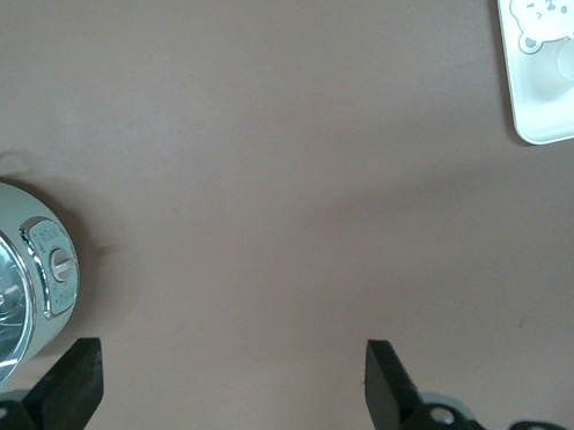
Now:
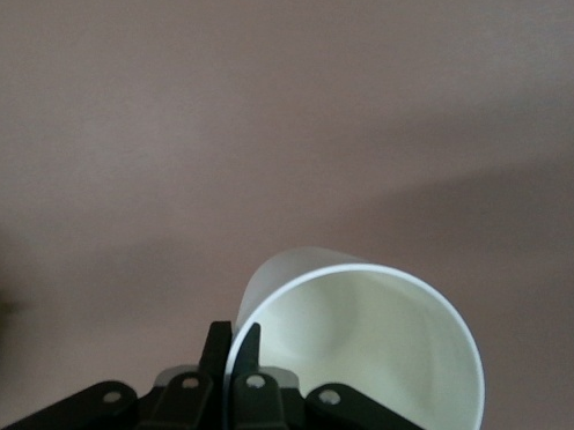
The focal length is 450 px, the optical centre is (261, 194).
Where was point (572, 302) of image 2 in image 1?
[493, 224]
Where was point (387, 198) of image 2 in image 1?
[369, 159]
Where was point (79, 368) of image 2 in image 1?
[155, 291]
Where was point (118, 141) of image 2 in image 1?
[182, 126]
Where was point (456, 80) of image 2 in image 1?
[412, 78]
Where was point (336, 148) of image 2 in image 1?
[333, 126]
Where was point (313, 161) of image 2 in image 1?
[318, 136]
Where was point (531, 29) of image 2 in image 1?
[458, 44]
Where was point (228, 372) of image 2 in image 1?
on the gripper
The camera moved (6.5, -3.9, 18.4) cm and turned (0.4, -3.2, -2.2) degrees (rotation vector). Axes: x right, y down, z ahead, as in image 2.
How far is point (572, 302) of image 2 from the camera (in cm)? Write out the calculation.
In image 1: (493, 224)
Lens distortion: small
Corrected for the turn = (493, 224) rotated by (-0.4, 3.2, 2.2) degrees = (524, 238)
Disparity in y = 238 - 302 = -64 px
Pixels from centre = 238 - 194 = 44 px
Depth = (focal length * move down - pixels from centre * move ahead) / disparity = (450 * (-3.9) - 44 * 18.4) / (-64) = (-1755 - 809.6) / (-64) = -2564.6 / (-64) = 40.1 cm
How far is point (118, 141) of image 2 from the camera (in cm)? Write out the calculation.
In image 1: (182, 126)
Lens distortion: small
Corrected for the turn = (182, 126) rotated by (-0.4, 3.2, 2.2) degrees = (210, 127)
Disparity in x = 210 - 118 = 92 px
Pixels from centre = 210 - 261 = -51 px
Depth = (focal length * move right - pixels from centre * move ahead) / disparity = (450 * 6.5 - (-51) * 18.4) / 92 = (2925 - (-938.4)) / 92 = 3863.4 / 92 = 42.0 cm
